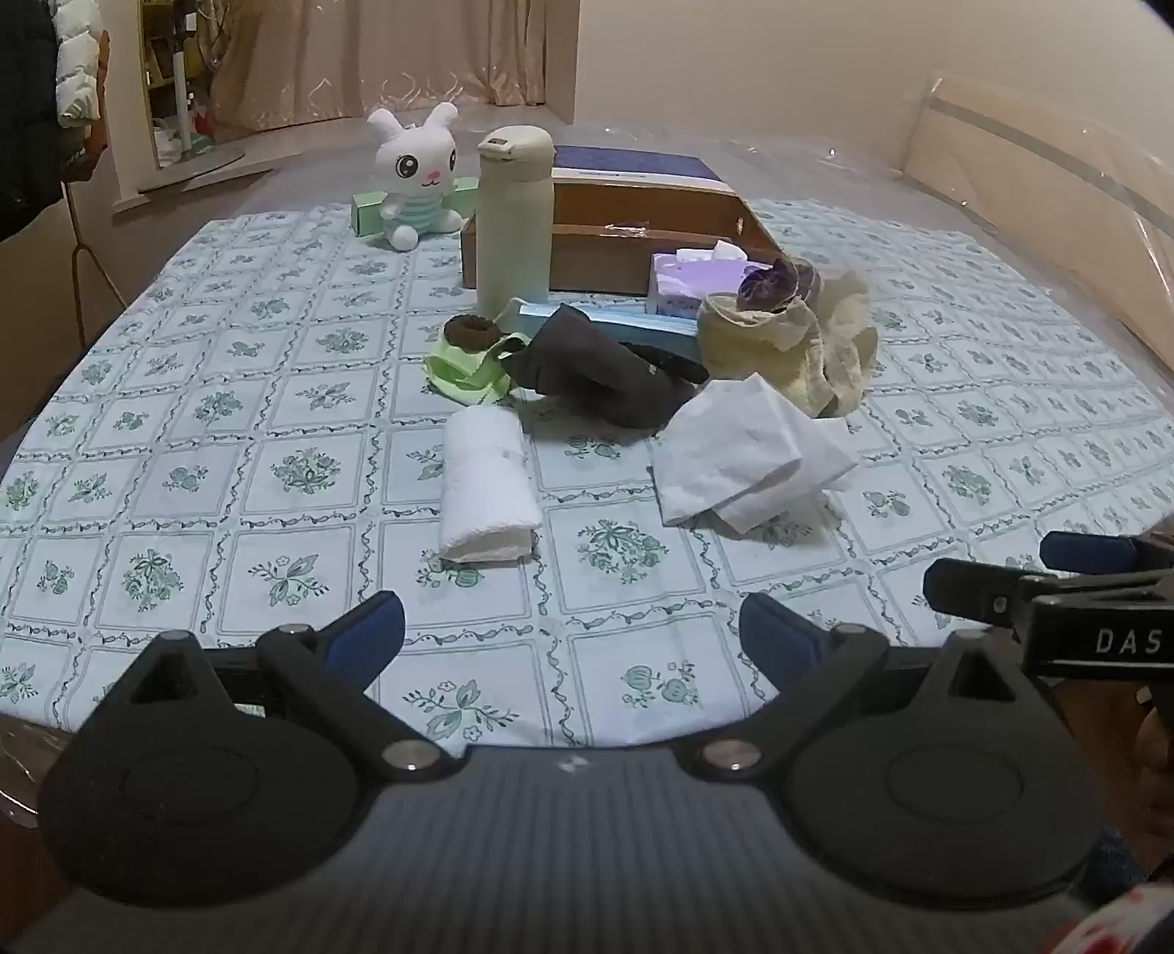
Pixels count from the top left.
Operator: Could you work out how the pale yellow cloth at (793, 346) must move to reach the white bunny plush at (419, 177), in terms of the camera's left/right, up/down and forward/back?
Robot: left: 358 mm, up: 258 mm and forward: 189 mm
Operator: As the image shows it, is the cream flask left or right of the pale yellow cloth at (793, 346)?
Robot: left
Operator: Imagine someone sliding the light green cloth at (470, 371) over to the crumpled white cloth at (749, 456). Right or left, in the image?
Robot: right
